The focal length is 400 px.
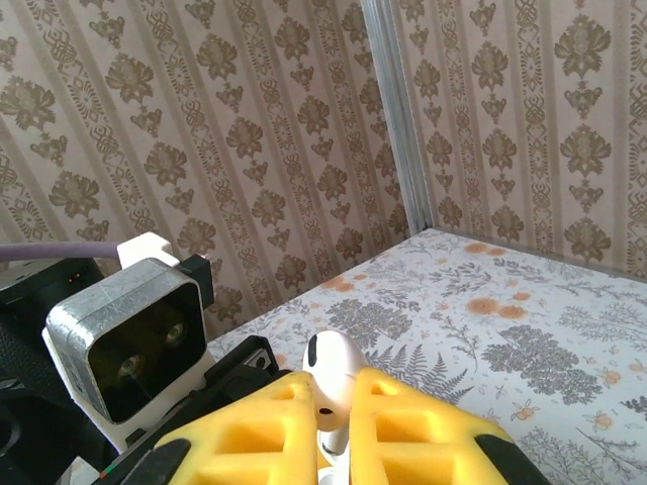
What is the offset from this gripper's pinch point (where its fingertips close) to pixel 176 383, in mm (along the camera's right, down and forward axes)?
(-65, 25, 74)

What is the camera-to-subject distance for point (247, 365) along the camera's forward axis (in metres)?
0.181

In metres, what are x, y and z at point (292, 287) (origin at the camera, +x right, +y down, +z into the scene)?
(-0.069, 0.092, 0.803)

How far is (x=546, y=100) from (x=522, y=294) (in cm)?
28.0

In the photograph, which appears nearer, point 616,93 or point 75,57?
point 616,93

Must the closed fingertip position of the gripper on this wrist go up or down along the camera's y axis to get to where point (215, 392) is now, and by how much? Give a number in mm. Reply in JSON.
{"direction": "down", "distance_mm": 28}

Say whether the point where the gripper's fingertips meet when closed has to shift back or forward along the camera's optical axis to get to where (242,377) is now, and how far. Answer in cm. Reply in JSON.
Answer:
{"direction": "forward", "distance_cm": 7.9}

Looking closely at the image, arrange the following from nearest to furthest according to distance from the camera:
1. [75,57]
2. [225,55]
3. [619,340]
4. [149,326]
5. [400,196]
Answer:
[149,326] < [619,340] < [75,57] < [225,55] < [400,196]

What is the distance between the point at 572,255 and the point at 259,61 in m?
0.612

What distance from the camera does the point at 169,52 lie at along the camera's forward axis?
617 millimetres

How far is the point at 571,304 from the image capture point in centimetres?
50.1

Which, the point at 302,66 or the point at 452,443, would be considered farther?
the point at 302,66

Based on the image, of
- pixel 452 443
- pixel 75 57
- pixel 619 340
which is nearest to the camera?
pixel 452 443

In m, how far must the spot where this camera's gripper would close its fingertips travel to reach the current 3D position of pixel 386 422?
0.025

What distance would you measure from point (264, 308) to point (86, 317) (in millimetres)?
677

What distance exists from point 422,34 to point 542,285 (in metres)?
0.483

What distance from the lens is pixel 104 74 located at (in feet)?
1.914

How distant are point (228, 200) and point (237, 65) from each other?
23.1cm

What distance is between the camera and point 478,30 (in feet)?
2.003

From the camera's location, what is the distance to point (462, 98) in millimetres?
688

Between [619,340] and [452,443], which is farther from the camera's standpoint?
[619,340]

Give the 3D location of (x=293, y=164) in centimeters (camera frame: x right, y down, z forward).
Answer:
(-6.2, -14.8, 75.2)

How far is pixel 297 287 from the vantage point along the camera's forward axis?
0.808 metres

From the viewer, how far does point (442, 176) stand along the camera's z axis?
813mm

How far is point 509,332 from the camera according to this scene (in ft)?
1.595

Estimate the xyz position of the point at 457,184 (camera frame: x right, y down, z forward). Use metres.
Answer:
(0.260, -0.115, 0.783)

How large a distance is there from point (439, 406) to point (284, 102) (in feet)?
2.341
